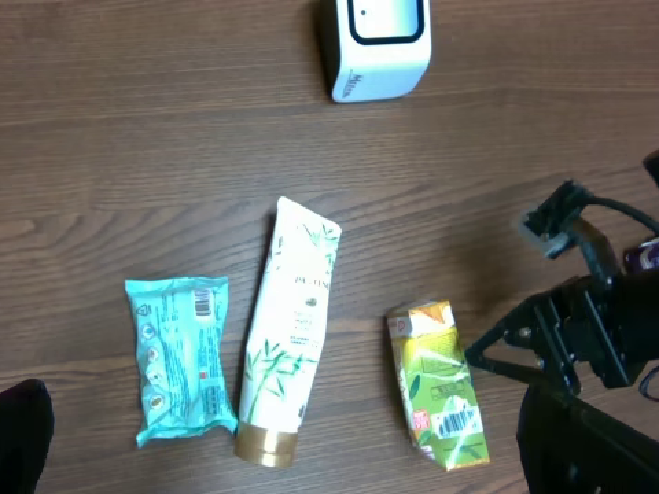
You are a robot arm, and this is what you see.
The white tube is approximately 6 cm in width.
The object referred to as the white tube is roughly 21 cm long.
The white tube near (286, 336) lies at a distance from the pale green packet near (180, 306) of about 9 cm.
